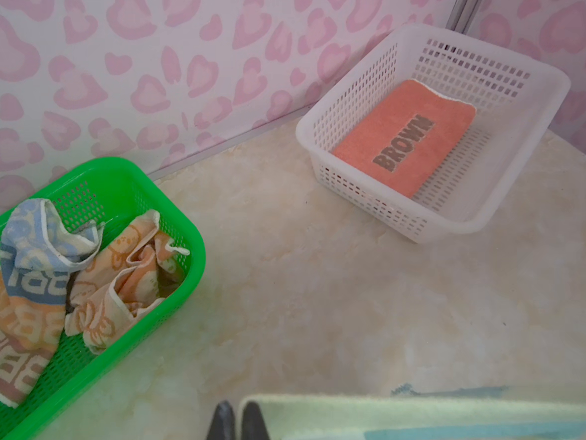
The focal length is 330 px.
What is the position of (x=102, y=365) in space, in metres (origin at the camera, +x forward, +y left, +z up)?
(0.310, 0.196, -0.140)

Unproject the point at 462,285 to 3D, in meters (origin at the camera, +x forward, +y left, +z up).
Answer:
(0.500, -0.224, -0.084)

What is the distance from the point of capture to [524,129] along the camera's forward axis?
21.67 inches

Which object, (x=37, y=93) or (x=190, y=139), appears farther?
(x=190, y=139)

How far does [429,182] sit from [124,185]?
0.48m

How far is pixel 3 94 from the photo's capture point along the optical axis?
14.96 inches

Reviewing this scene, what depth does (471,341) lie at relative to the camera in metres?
0.46

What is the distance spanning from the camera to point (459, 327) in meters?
0.47

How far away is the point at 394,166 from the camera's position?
57.6cm

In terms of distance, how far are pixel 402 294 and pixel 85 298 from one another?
426mm

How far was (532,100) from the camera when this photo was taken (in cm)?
59.6

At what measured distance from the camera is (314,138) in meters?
0.53

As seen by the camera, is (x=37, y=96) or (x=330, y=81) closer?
(x=37, y=96)

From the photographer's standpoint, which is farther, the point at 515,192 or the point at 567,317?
the point at 515,192

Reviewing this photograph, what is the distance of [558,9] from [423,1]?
20.6 centimetres

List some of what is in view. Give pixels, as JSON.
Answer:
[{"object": "perforated white plastic basket", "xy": [364, 193]}]

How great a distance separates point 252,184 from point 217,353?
26.8 cm

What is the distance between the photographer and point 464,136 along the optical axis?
0.64 meters
